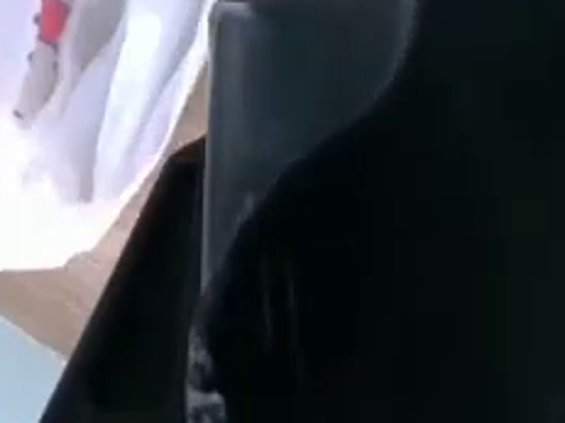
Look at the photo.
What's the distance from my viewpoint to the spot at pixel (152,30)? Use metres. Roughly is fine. 0.45 m.
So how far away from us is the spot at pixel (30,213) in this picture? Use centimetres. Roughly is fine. 44 cm.
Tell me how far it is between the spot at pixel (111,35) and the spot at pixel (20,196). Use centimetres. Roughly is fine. 11 cm.
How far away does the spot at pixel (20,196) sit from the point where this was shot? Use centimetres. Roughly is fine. 46 cm.
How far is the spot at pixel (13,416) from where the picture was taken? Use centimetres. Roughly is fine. 156 cm.
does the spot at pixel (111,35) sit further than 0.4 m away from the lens Yes.
